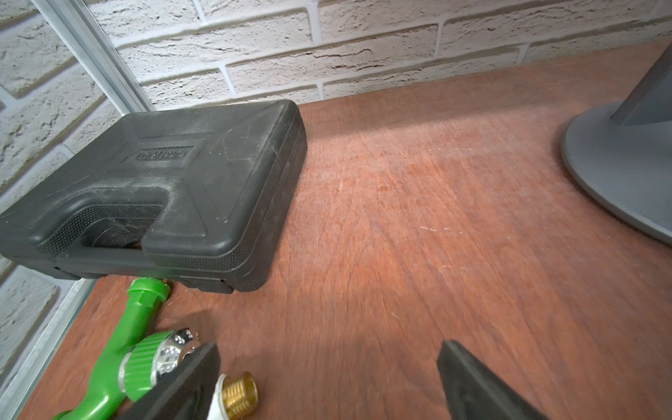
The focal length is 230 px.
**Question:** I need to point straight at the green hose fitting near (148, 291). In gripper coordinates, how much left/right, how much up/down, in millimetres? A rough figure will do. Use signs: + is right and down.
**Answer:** -141, 43

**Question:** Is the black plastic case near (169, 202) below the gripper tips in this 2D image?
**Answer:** no

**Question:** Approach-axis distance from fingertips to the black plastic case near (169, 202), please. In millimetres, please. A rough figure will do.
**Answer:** 96

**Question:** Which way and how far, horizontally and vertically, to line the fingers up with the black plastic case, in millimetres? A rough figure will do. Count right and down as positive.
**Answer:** -121, -16

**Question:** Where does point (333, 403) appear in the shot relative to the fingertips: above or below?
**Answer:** below

